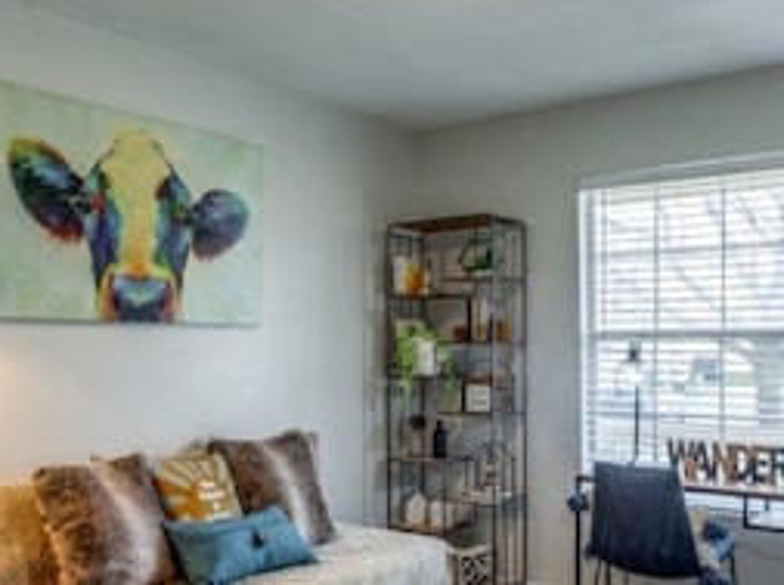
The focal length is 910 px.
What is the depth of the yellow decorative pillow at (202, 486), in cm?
335.3
